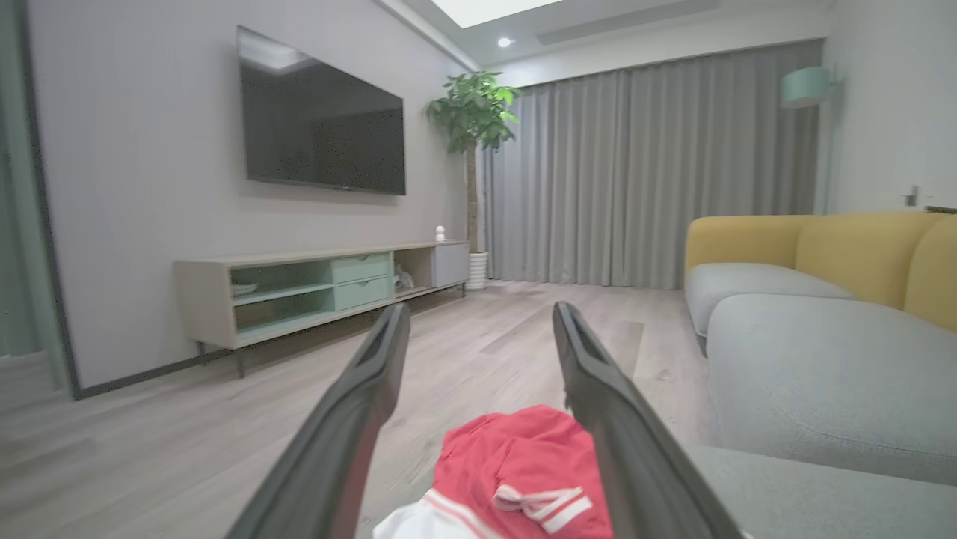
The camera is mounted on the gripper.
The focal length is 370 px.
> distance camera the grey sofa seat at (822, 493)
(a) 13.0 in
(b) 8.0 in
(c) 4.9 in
(a) 13.0 in
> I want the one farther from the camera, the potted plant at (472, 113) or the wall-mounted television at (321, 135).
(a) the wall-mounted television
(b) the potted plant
(b) the potted plant
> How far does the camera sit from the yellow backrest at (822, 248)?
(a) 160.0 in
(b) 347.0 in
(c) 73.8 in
(c) 73.8 in
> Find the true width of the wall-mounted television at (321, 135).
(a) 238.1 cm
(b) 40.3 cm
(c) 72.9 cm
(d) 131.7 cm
(c) 72.9 cm
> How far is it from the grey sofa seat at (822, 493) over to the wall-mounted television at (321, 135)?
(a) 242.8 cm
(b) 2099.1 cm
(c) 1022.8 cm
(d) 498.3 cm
(a) 242.8 cm
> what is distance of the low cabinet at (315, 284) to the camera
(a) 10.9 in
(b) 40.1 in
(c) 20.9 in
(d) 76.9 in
(d) 76.9 in
